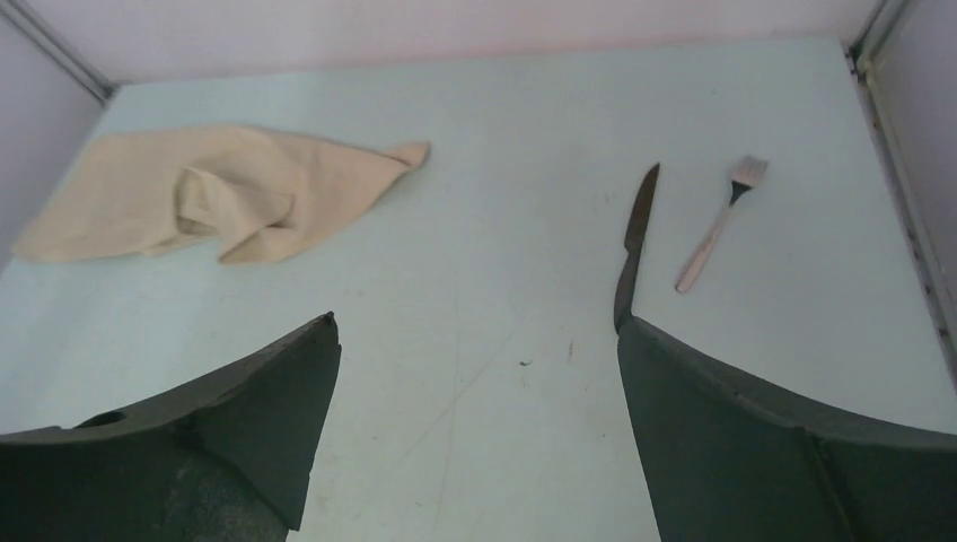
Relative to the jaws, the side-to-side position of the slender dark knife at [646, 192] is 0.185m to the right.
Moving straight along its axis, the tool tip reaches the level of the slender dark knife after 0.328m.
